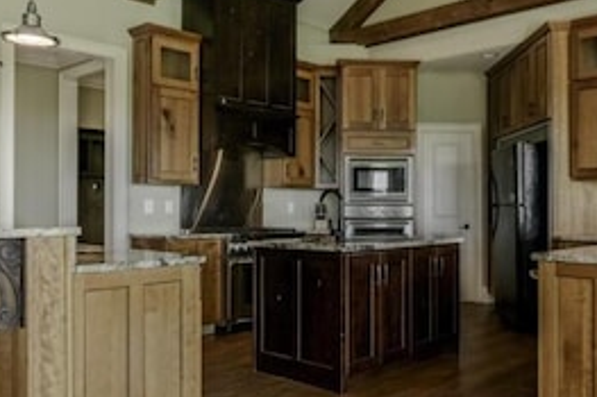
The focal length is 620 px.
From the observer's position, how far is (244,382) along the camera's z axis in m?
3.99

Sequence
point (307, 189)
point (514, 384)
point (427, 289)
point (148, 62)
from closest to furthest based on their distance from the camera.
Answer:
1. point (514, 384)
2. point (427, 289)
3. point (148, 62)
4. point (307, 189)

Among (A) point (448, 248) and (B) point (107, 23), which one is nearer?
(A) point (448, 248)

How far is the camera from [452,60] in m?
6.38

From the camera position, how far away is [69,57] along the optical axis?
615 centimetres

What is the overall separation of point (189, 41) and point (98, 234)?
7.97 feet

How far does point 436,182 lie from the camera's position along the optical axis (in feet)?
23.8

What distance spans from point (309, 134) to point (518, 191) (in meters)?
2.41

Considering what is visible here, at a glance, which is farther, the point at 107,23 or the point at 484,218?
the point at 484,218

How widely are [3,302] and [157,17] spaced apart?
4.02 m

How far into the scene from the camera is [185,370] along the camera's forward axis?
9.43 ft

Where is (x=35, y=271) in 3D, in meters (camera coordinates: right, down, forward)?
(-0.96, 0.27, 2.43)

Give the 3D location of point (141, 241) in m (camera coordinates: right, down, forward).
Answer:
(-1.31, 0.38, 5.56)

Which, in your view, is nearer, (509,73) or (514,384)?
(514,384)

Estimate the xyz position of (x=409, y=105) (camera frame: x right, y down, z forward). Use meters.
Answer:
(1.22, -0.99, 6.48)

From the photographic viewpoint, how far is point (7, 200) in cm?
493

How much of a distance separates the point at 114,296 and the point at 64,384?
38cm

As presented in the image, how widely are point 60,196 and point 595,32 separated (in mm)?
5535

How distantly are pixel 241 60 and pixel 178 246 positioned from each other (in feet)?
6.24

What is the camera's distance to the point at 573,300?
281 centimetres

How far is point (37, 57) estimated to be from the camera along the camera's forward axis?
6.28 m

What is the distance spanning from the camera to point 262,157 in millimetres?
6559

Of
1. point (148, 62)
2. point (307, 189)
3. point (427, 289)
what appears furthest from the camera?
point (307, 189)
